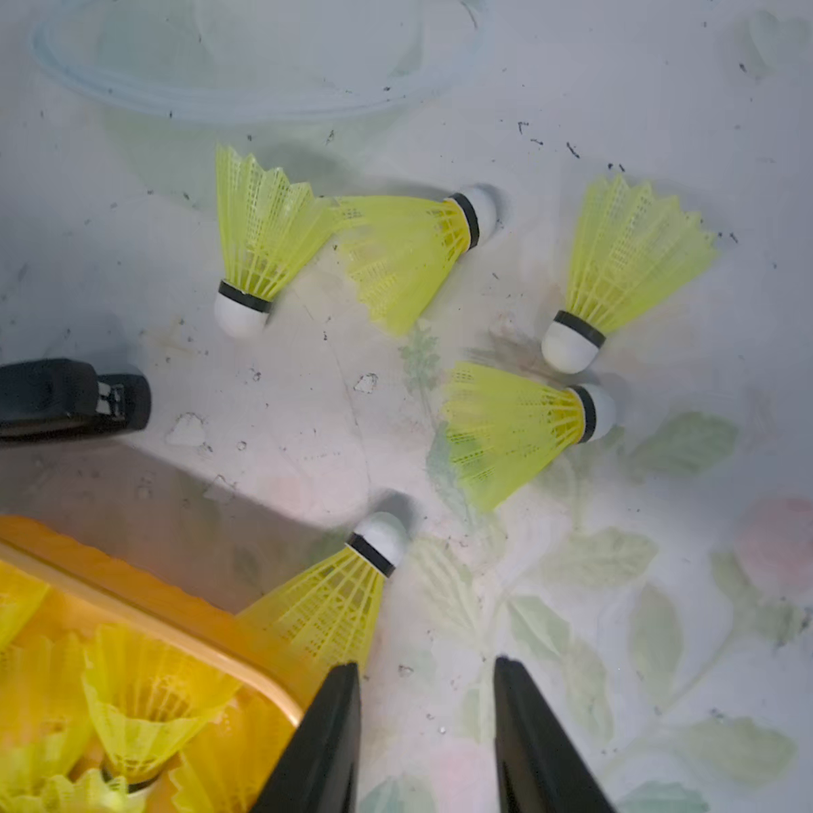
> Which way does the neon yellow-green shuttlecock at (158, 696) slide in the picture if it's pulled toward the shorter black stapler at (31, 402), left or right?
left
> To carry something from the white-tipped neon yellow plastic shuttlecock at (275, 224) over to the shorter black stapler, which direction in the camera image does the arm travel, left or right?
left
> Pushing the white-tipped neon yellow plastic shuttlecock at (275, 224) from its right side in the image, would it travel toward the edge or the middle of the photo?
the edge
